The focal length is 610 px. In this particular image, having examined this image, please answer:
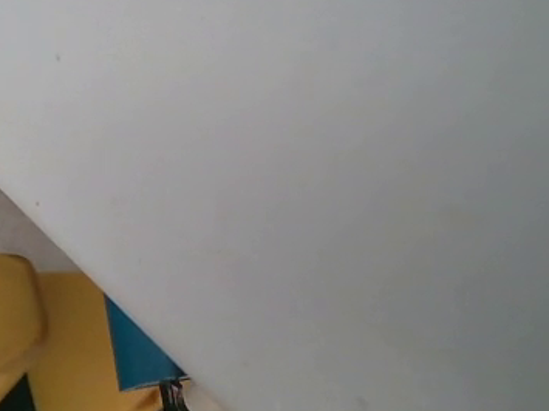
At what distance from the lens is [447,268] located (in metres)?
0.057

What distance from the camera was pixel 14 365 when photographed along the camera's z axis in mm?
89

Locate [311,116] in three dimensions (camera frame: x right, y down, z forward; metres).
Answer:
(0.003, -0.009, 0.062)

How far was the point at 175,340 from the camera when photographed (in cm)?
7.2

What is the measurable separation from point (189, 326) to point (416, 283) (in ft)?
0.088

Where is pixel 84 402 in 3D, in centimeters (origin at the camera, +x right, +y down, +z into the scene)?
(-4.6, 4.8, 14.0)

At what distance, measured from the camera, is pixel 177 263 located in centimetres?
6.9

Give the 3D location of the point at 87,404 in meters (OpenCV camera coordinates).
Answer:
(-0.045, 0.048, 0.139)

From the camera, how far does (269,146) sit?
0.064m

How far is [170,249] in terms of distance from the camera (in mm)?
69

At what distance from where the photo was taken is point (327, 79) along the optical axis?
62 mm

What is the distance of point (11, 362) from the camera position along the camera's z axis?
87 millimetres

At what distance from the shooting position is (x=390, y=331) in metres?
0.059
